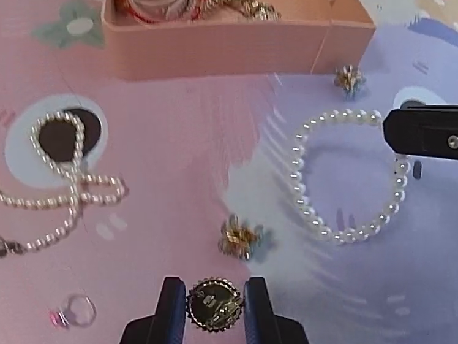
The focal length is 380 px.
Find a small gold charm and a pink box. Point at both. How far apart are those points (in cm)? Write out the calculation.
Small gold charm: at (213, 304), depth ≈ 12.4 cm
Pink box: at (322, 30), depth ≈ 22.0 cm
Gap across the image ≈ 15.5 cm
Depth gap = 22.0 - 12.4 = 9.6 cm
Distance = √(gap across the image² + depth gap²) = √(15.5² + 9.6²) = 18.2 cm
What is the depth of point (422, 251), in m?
0.203
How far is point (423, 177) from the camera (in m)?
0.226
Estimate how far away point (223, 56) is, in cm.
23.2
